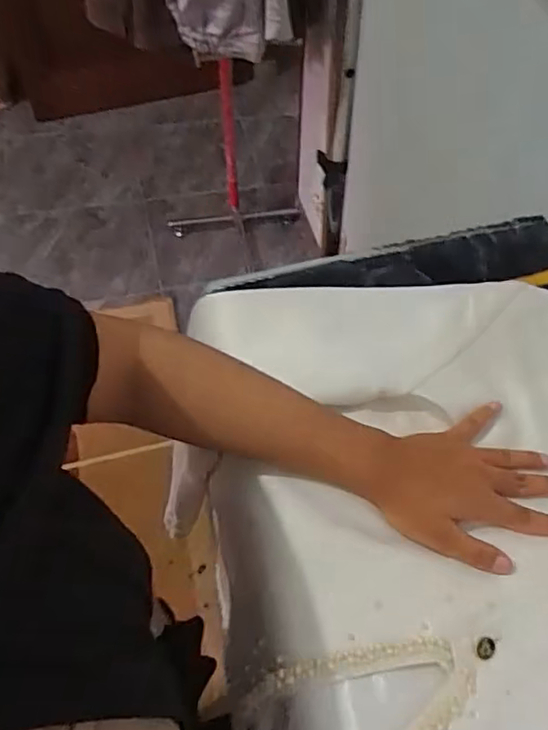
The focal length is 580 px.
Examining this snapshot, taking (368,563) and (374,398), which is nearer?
(368,563)

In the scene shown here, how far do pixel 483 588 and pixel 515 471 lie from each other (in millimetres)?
94

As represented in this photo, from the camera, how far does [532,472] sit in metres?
0.440

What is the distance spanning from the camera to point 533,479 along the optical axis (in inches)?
17.22

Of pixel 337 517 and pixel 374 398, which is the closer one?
pixel 337 517

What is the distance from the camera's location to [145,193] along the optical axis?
1.979m

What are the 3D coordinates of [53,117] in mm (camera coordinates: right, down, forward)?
(-724, -852, 2098)

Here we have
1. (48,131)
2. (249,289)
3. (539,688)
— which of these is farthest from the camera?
(48,131)

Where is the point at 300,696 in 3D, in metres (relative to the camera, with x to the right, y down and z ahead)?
(0.021, 0.211, 0.382)

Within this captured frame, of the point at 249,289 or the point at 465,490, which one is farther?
the point at 249,289

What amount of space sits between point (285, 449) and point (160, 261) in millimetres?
1524

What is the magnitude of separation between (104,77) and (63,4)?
27.8 cm

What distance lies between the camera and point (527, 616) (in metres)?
0.386

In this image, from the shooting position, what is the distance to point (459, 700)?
362 mm

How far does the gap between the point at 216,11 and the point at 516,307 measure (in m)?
0.931

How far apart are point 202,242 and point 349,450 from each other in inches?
60.51

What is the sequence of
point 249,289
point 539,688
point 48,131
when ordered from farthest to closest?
1. point 48,131
2. point 249,289
3. point 539,688

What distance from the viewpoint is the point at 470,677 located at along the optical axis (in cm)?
36.8

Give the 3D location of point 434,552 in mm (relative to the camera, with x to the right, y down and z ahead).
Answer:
(119, 135, 412)

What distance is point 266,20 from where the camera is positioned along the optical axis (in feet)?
3.737

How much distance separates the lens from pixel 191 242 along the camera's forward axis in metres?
1.871

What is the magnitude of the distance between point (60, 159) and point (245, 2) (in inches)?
48.02

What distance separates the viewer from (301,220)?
6.165ft
